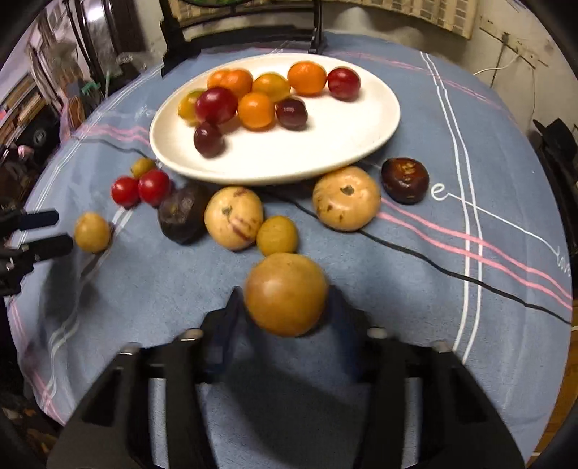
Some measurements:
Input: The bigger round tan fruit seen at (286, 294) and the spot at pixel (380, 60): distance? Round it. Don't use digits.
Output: Forty-two centimetres
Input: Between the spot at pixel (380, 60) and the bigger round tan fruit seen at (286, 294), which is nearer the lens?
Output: The bigger round tan fruit seen at (286, 294)
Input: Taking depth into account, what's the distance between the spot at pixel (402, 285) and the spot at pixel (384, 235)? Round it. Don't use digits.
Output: Four centimetres
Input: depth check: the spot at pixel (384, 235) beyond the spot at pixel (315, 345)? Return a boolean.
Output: True
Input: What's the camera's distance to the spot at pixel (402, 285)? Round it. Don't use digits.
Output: Thirteen centimetres
